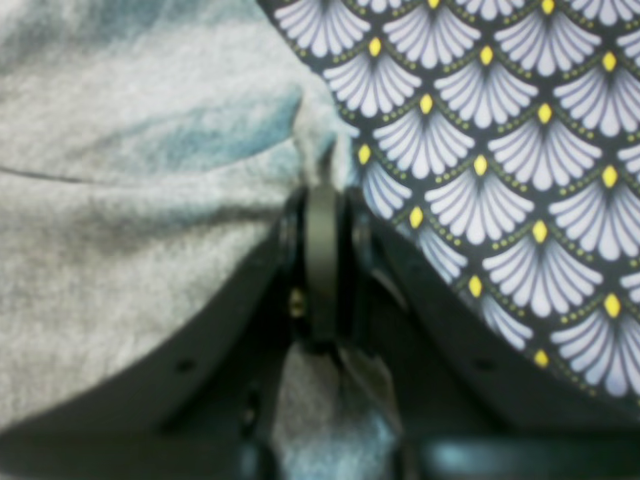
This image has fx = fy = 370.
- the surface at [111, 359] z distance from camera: 12.3 cm
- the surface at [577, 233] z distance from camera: 11.4 cm
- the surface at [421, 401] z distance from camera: 7.1 cm
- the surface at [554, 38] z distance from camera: 12.4 cm
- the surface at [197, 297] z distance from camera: 12.2 cm
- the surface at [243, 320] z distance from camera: 6.9 cm
